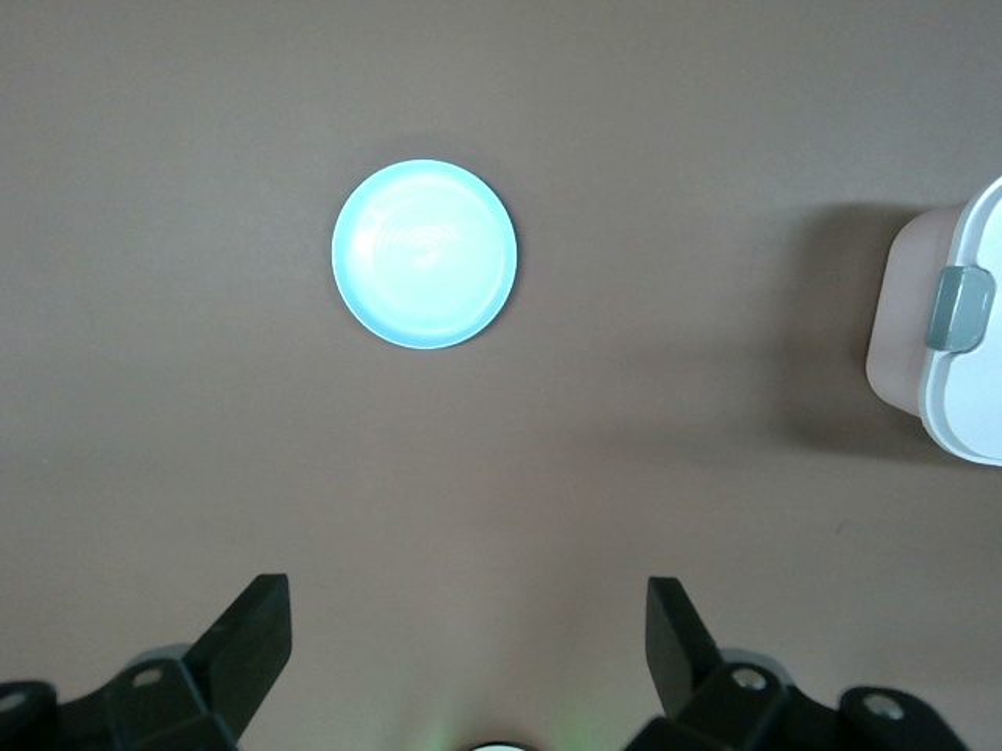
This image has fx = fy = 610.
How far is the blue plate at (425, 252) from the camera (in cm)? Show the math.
Physical size ≈ 18.7 cm
Edges: (424, 160), (424, 349)
Size in pixels = 349 - 160 = 189 px
Depth = focal length · physical size / size in pixels = 610 · 18.7 / 189 = 60.4 cm
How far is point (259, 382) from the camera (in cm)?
65.1
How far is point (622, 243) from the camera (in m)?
0.615
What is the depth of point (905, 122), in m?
0.586
